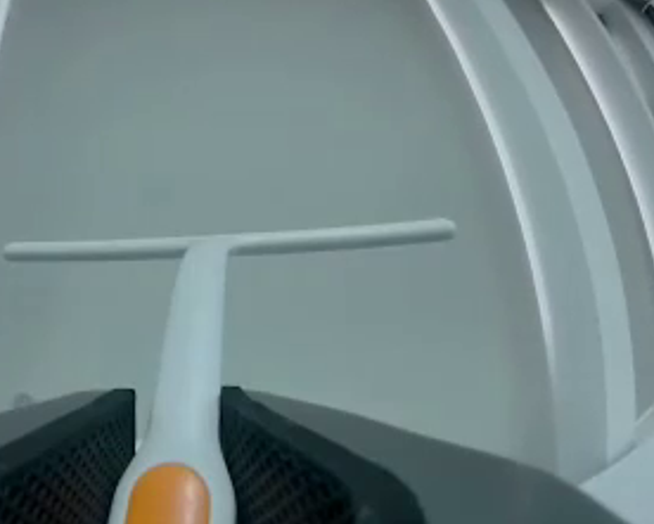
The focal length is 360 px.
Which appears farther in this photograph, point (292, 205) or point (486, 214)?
point (486, 214)

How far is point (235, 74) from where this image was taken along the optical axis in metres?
0.764

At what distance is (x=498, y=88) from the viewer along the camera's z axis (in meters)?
1.019

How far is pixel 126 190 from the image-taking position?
0.617 meters

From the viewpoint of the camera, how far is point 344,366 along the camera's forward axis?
747mm

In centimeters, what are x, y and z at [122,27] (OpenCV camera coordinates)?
(-46.4, -58.6, 66.3)

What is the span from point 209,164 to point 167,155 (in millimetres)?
93

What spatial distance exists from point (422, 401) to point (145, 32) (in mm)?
1074

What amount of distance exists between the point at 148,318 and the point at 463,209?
0.791 m

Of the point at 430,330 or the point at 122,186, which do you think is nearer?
the point at 122,186

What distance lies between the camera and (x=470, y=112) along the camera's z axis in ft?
3.448

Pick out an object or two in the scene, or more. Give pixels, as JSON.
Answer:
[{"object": "blade", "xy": [228, 240]}]

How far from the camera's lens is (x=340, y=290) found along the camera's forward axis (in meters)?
0.770

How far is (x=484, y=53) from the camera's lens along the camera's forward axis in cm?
102.6

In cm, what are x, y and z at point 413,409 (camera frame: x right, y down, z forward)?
(19.4, 30.8, 79.4)

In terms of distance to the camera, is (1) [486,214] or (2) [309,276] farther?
(1) [486,214]

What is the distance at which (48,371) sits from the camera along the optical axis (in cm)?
50.7

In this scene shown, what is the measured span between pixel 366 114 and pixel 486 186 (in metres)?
0.389
